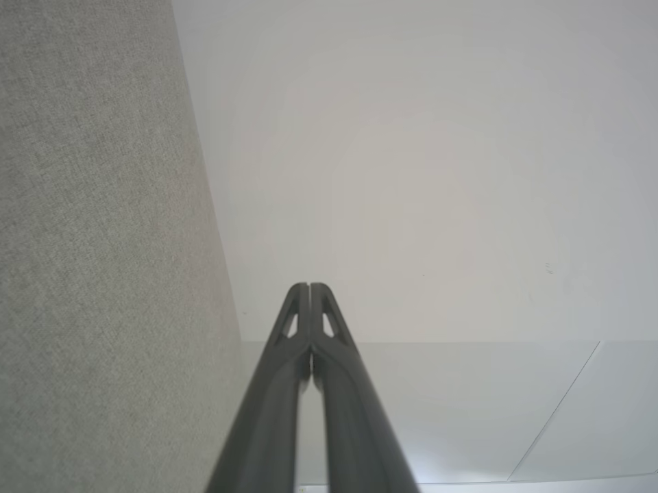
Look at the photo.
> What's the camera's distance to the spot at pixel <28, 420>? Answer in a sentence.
From the viewpoint of this photo, the spot at pixel <28, 420> is 0.136 m away.
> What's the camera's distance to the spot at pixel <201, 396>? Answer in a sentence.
From the viewpoint of this photo, the spot at pixel <201, 396> is 0.330 m away.
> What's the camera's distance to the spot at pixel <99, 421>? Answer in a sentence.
From the viewpoint of this photo, the spot at pixel <99, 421> is 0.179 m away.
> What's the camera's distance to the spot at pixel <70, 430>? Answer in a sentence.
From the viewpoint of this photo, the spot at pixel <70, 430> is 0.158 m away.
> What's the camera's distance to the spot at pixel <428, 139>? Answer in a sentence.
From the viewpoint of this photo, the spot at pixel <428, 139> is 0.505 m away.
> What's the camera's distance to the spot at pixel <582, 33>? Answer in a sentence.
From the viewpoint of this photo, the spot at pixel <582, 33> is 0.432 m away.
